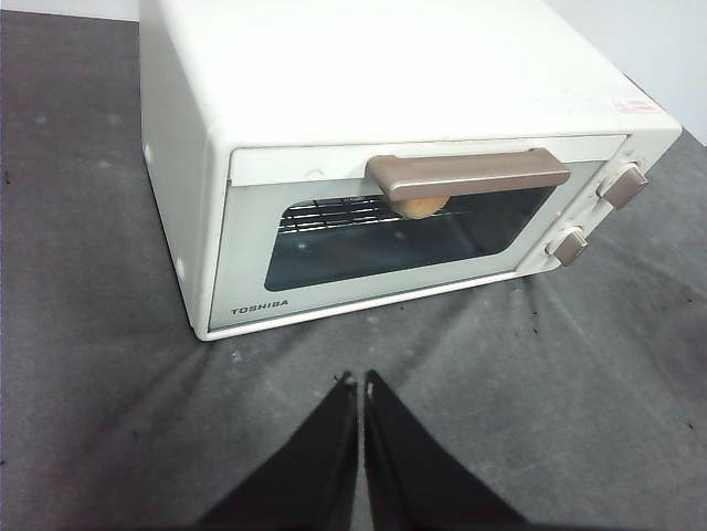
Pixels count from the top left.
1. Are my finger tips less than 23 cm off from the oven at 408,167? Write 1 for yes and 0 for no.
1
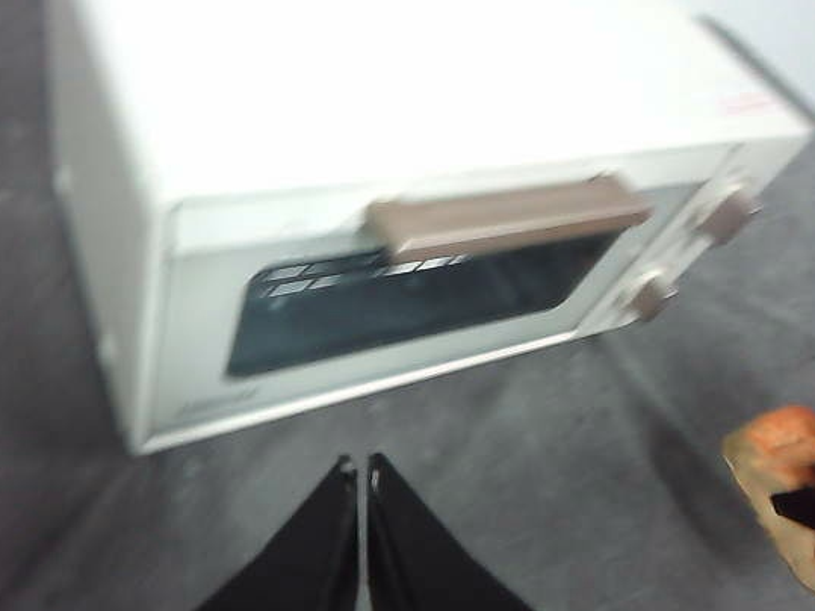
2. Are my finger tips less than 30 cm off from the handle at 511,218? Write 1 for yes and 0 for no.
1
